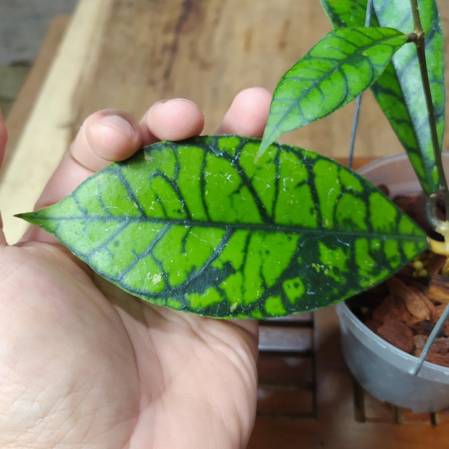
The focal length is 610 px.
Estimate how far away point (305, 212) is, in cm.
21.7
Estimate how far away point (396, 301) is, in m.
0.256
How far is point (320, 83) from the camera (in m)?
0.174
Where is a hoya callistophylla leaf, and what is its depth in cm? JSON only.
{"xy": [234, 226], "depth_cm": 21.4}
